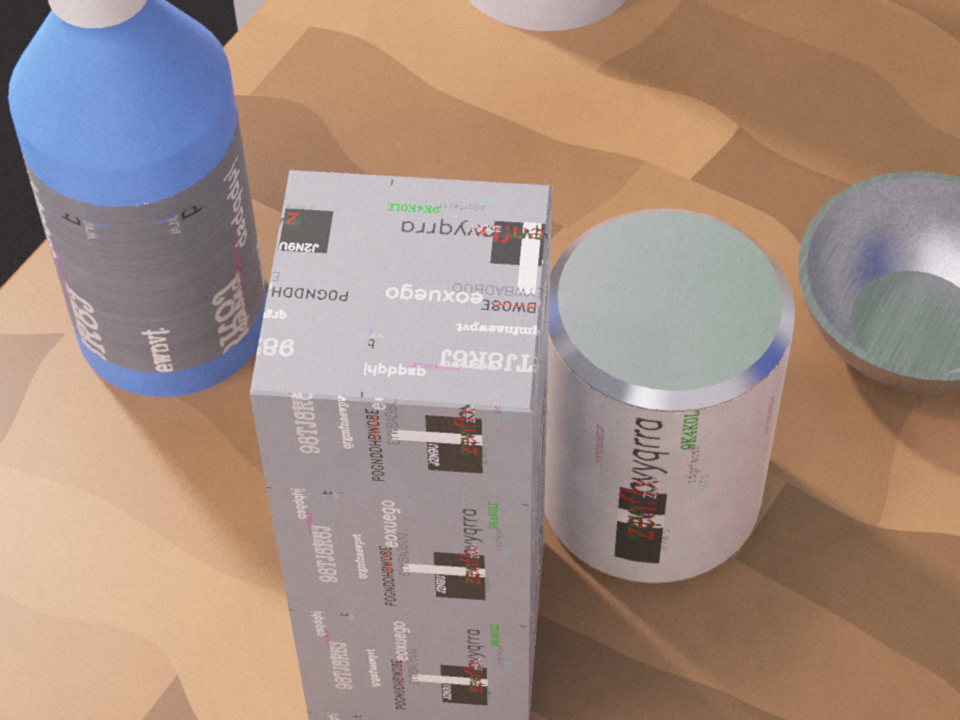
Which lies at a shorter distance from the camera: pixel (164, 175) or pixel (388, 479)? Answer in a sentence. The nearer to the camera, of pixel (164, 175) and pixel (388, 479), is pixel (388, 479).
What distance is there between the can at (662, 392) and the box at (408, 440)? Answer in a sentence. The can at (662, 392) and the box at (408, 440) sit about 4.1 inches from each other.
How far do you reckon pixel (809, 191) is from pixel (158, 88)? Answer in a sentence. A straight line from pixel (809, 191) to pixel (158, 88) would be 10.5 inches long.
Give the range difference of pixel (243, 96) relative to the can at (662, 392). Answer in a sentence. How much farther pixel (243, 96) is than the can at (662, 392) from the camera: 8.4 inches.
